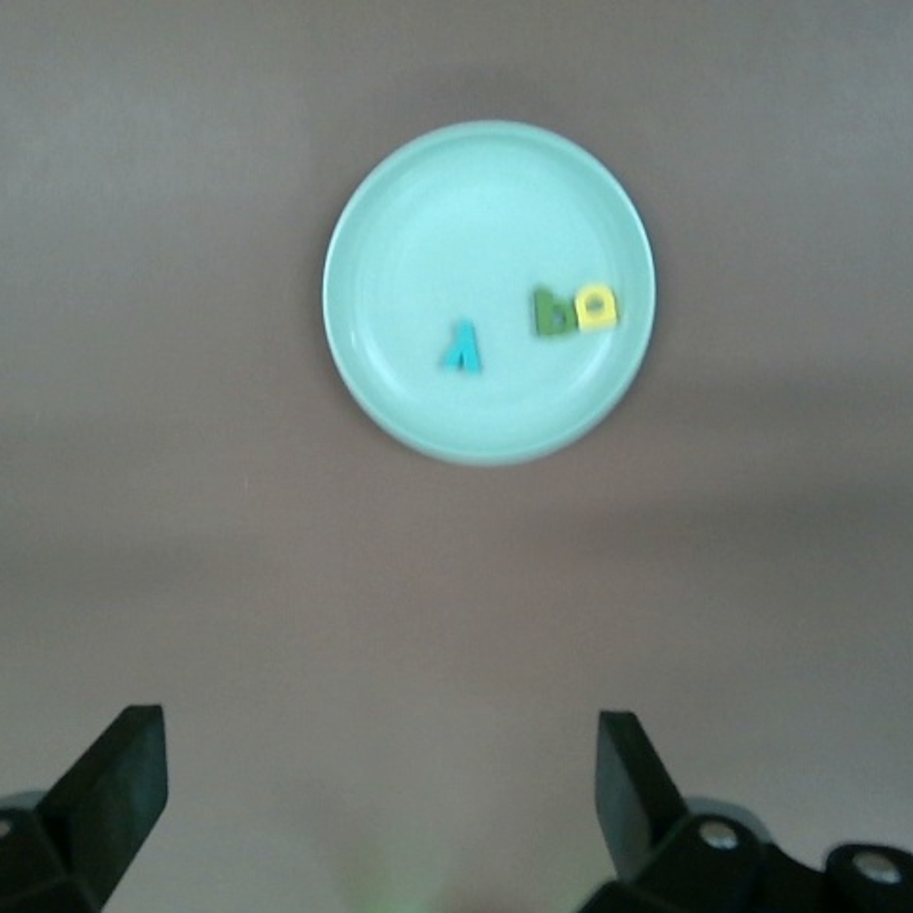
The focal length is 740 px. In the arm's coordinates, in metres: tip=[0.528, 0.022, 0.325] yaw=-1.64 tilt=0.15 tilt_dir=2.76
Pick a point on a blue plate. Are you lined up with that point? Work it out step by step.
Blue plate: pixel (484, 213)
Going straight down, the gripper lands at: (436, 427)
Gap right in the picture ≈ 0.031 m
Gap up in the picture ≈ 0.129 m
Picture right, in the arm's axes = (cos(yaw), sin(yaw)) = (cos(-1.64), sin(-1.64)) = (-0.069, -0.998)
Picture up, in the arm's axes = (-sin(yaw), cos(yaw)) = (0.998, -0.069)
Move = gap right × picture right + gap up × picture up = 0.031 × (-0.069, -0.998) + 0.129 × (0.998, -0.069) = (0.127, -0.040) m
Goal = tip + move = (0.528, 0.022) + (0.127, -0.040) = (0.655, -0.018) m
Length of the move = √(0.127² + (-0.040)²) = 0.133 m
Lined up (within 0.02 m)? 0.133 ≥ 0.02, so no
